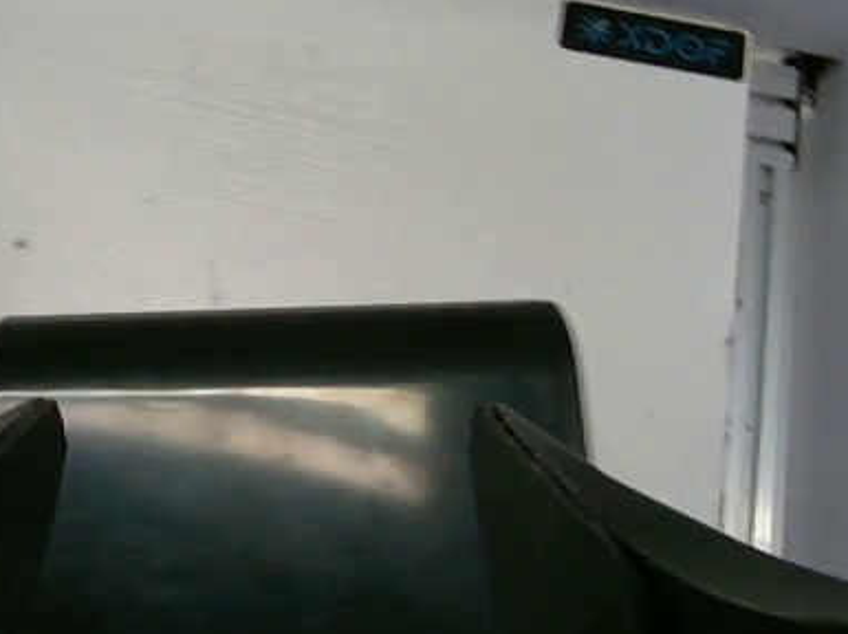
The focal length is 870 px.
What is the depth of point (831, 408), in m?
0.458
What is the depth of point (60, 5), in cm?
50.9
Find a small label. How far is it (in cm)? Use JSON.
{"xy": [593, 27], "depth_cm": 50.6}
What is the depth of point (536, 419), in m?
0.263
